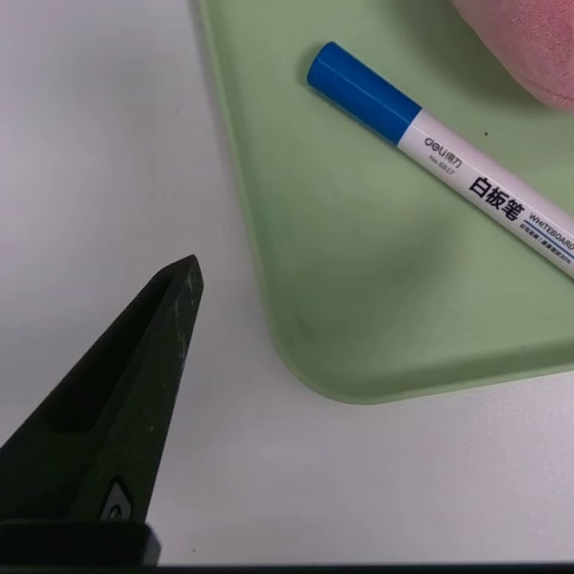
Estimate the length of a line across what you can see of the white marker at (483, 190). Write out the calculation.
Real size ≈ 1.5 cm
Edges: (474, 204), (501, 167)
Size in the image = sqrt((501 - 474)^2 + (204 - 167)^2) = 46 px
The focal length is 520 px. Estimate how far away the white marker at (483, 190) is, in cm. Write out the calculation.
Depth = focal length * real size / size in the image = 520 * 1.5 / 46 = 17.0 cm
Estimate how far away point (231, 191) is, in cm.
19.4
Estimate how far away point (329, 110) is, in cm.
18.5
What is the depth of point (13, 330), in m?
0.207
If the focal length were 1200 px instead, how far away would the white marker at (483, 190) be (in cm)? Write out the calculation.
Depth = focal length * real size / size in the image = 1200 * 1.5 / 46 = 39.1 cm
